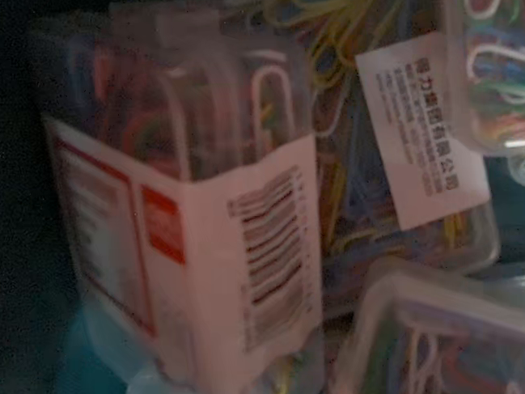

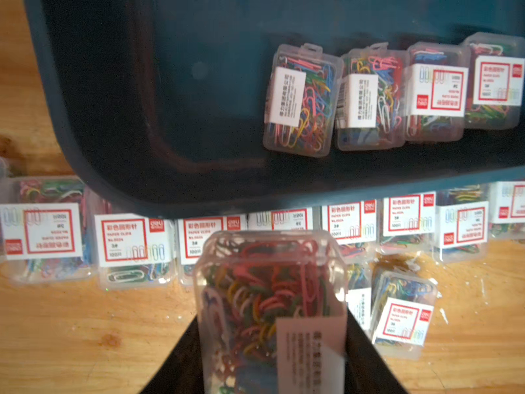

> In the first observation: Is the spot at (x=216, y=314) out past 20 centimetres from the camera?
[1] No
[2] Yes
[1] No
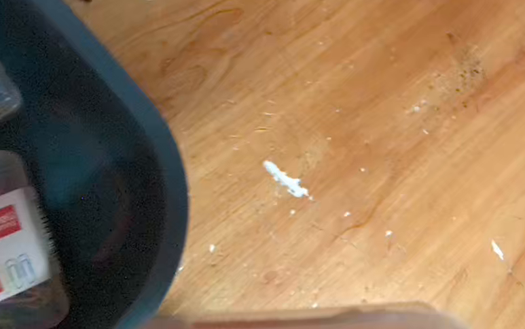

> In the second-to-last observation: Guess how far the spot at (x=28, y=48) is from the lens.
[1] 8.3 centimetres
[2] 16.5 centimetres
[2] 16.5 centimetres
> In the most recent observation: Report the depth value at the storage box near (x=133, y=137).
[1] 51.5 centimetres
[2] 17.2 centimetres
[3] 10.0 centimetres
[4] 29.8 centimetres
[2] 17.2 centimetres
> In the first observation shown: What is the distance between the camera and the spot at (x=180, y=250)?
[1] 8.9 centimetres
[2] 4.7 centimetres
[1] 8.9 centimetres
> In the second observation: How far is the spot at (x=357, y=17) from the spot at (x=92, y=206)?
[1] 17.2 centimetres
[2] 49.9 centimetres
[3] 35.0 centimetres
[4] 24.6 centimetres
[4] 24.6 centimetres
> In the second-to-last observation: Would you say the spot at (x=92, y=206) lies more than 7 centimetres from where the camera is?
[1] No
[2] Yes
[2] Yes
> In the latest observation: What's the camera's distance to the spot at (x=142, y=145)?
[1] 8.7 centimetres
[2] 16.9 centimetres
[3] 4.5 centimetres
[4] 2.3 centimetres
[2] 16.9 centimetres
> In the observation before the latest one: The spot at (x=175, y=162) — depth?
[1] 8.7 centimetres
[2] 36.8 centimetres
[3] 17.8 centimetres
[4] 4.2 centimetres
[3] 17.8 centimetres
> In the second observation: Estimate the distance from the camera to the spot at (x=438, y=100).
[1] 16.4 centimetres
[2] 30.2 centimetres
[1] 16.4 centimetres
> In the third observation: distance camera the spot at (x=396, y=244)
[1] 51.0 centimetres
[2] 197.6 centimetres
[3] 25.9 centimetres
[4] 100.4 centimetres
[3] 25.9 centimetres
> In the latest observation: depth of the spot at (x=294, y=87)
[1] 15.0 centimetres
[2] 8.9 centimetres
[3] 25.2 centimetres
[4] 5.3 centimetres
[3] 25.2 centimetres
